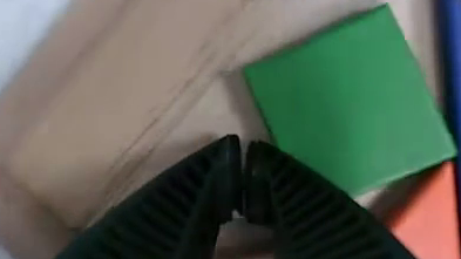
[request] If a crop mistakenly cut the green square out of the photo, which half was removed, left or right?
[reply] right
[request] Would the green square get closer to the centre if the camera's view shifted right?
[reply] yes
